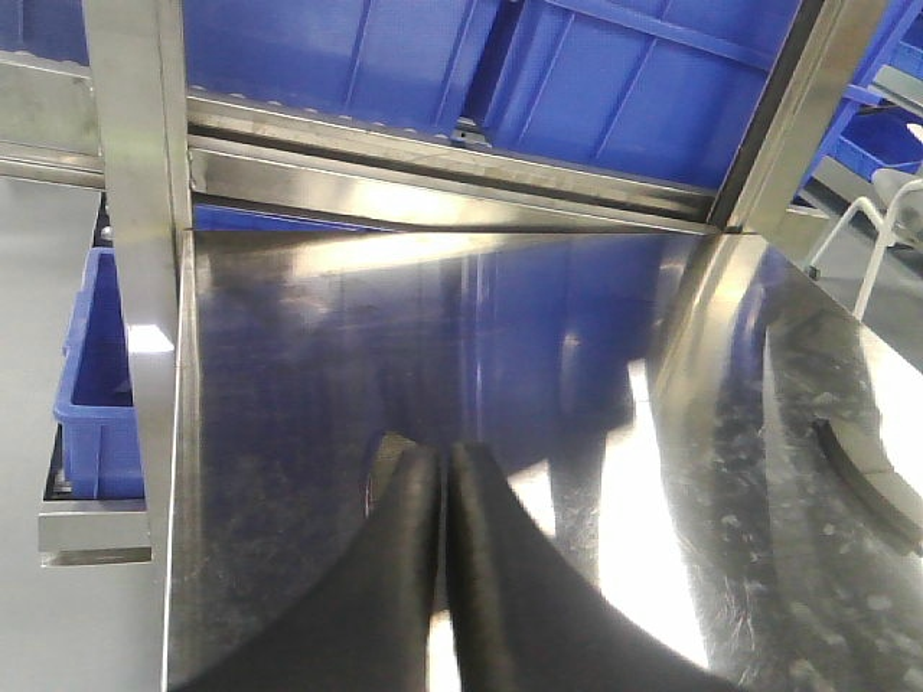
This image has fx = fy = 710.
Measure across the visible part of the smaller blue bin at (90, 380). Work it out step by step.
Actual span ≈ 28.0 cm
Opposite edges: (79, 293), (106, 497)
Apparent span = √((106 − 79)² + (497 − 293)²) = 206 px
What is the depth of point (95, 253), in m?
1.06
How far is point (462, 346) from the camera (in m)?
0.54
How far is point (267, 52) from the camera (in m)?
0.68
